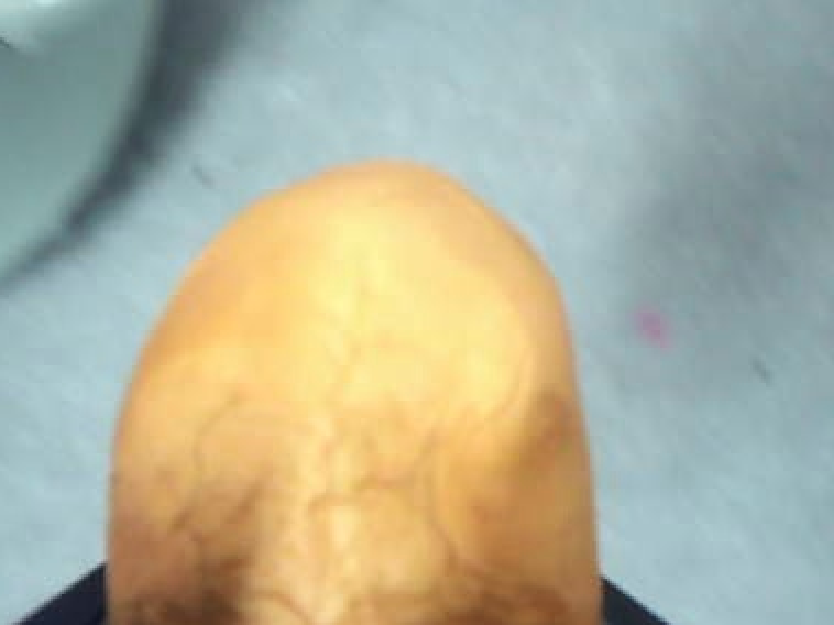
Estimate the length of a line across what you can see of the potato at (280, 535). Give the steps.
Physical size ≈ 4.7 cm
Edge pixels: (108, 535), (595, 535)
Apparent size = 595 − 108 = 487 px
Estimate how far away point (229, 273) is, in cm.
9.4
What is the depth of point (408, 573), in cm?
8.1
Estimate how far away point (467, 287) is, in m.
0.091
